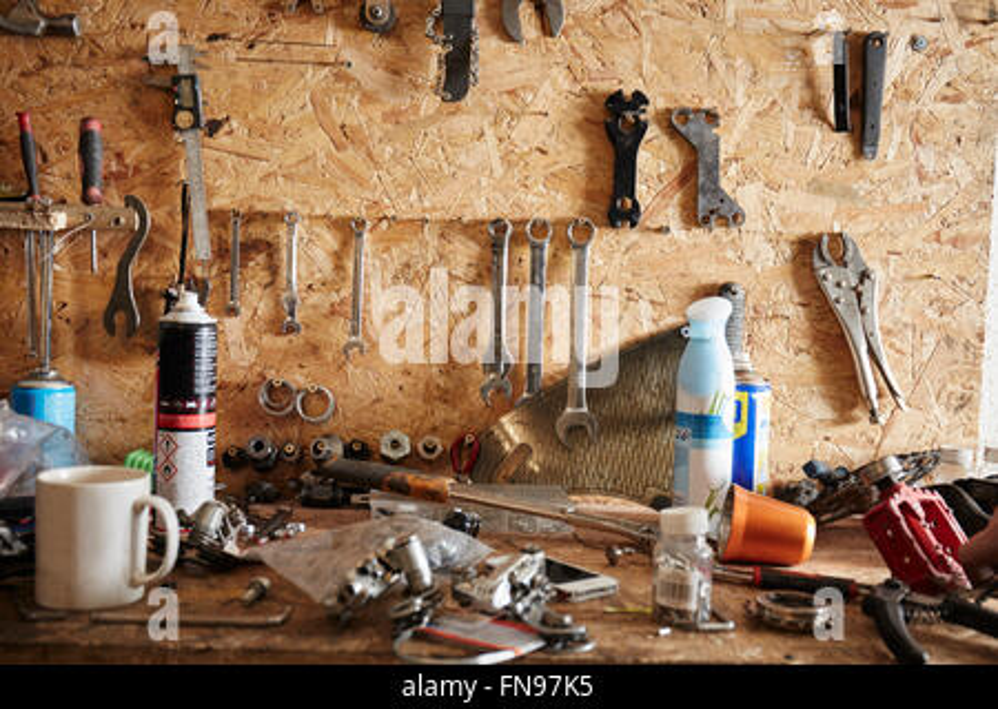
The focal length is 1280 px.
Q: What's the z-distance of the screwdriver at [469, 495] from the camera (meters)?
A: 1.155 m
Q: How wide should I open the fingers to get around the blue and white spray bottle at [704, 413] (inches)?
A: 2.0 in
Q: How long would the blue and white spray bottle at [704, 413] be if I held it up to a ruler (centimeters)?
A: 21.3 cm
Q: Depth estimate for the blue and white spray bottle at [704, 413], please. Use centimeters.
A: 114.7 cm
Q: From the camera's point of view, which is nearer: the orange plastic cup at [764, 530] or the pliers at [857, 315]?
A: The orange plastic cup
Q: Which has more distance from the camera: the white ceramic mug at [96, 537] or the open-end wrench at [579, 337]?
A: The open-end wrench
